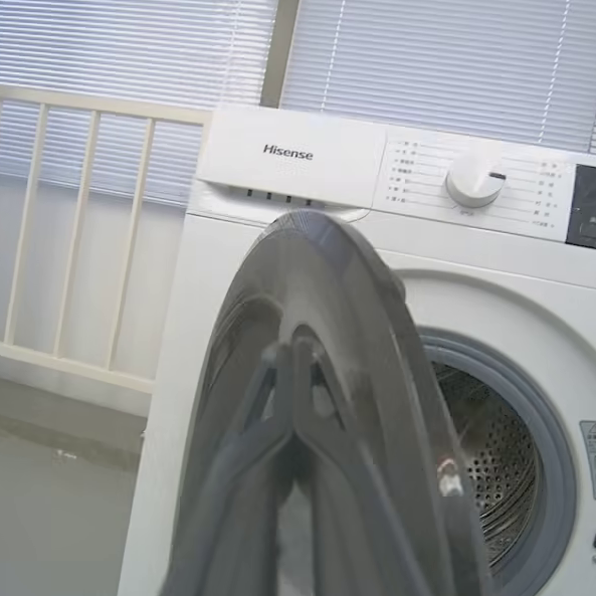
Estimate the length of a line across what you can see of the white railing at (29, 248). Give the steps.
True size ≈ 76.2 cm
Endpoints: (15, 360), (51, 91)
Apparent size = sqrt((51 - 15)^2 + (360 - 91)^2) = 271 px
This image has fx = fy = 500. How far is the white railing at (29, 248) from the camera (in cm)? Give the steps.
Depth = focal length * true size / apparent size = 500 * 76.2 / 271 = 140.6 cm
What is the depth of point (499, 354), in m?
0.470
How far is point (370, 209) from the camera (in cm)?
50.4
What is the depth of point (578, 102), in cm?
131.3
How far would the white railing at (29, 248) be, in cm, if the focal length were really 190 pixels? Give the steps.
Depth = focal length * true size / apparent size = 190 * 76.2 / 271 = 53.4 cm
